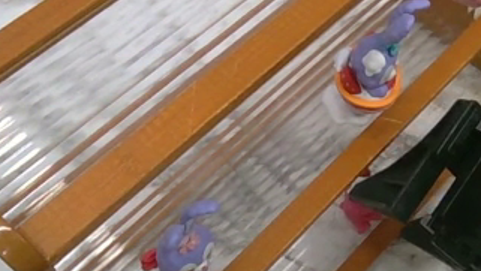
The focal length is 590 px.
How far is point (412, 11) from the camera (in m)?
0.348
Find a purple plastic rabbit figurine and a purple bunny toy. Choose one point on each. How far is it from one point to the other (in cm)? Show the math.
Purple plastic rabbit figurine: at (370, 62), depth ≈ 37.0 cm
Purple bunny toy: at (182, 253), depth ≈ 32.8 cm
Difference in the image plane ≈ 16.1 cm
Depth difference = 37.0 - 32.8 = 4.2 cm
Straight-line distance = √(difference in the image plane² + depth difference²) = √(16.1² + 4.2²) = 16.6 cm
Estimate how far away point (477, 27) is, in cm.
48.0
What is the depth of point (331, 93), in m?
0.414
